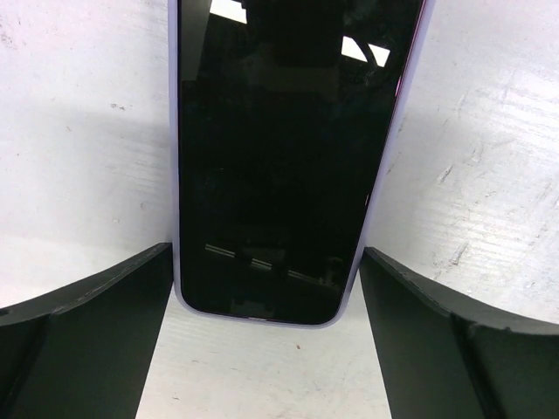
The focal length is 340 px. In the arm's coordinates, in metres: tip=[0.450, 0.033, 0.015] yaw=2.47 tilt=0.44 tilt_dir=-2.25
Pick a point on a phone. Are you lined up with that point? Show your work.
Phone: pixel (288, 89)
Where the gripper would land: (266, 252)
Gap right in the image ≈ 0.008 m
Gap up in the image ≈ 0.069 m
Image right, in the arm's axes = (cos(yaw), sin(yaw)) = (cos(2.47), sin(2.47)) = (-0.783, 0.622)
Image up, in the arm's axes = (-sin(yaw), cos(yaw)) = (-0.622, -0.783)
Move = gap right × image right + gap up × image up = 0.008 × (-0.783, 0.622) + 0.069 × (-0.622, -0.783) = (-0.049, -0.049) m
Goal = tip + move = (0.450, 0.033) + (-0.049, -0.049) = (0.401, -0.016) m
Distance to move = √((-0.049)² + (-0.049)²) = 0.069 m
Lined up (within 0.02 m)? 0.069 ≥ 0.02, so no
